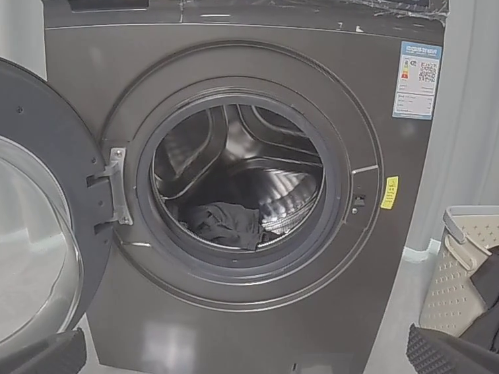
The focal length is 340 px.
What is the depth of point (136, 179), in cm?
53.7
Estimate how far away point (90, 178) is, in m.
0.473
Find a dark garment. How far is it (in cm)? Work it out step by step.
Pixel: (224, 223)
Endpoints: (182, 216), (262, 231)
Size in the image = √((262 − 182)² + (231 − 216)²) = 81 px
Real size ≈ 18.2 cm
Distance from the camera = focal length × real size ÷ size in the image = 340 × 18.2 ÷ 81 = 76.4 cm
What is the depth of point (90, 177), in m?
0.476
